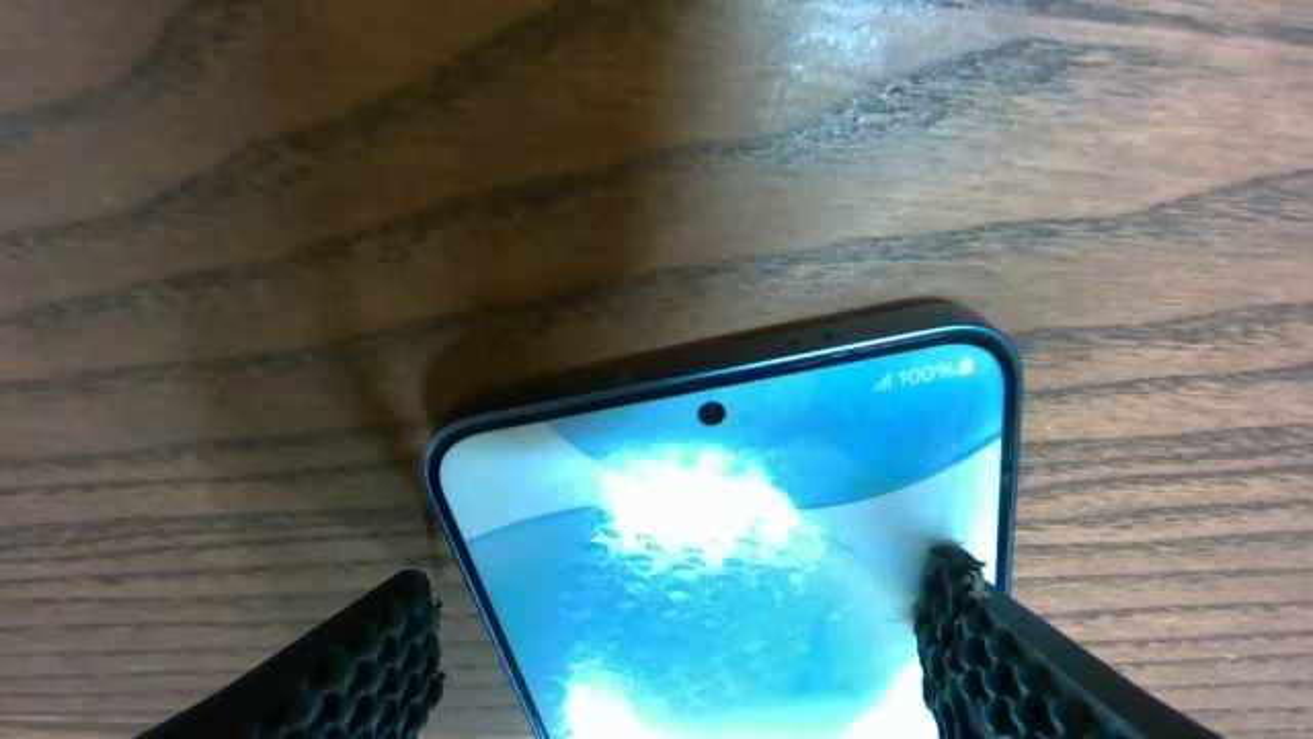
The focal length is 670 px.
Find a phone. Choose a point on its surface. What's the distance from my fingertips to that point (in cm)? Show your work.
Where the fingertips would meet: at (651, 607), depth ≈ 9.5 cm
Phone: at (694, 510), depth ≈ 9.1 cm
Ahead = object depth - fingertip depth = 9.1 - 9.5 = -0.4 cm
Right of the fingertips ≈ 0.6 cm
Down from the fingertips ≈ -1.5 cm
Total distance = √(ahead² + right² + down²) = √((-0.4)² + 0.6² + (-1.5)²) = 1.7 cm
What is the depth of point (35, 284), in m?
0.084
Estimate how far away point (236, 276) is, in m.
0.084
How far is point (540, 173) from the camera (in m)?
0.079
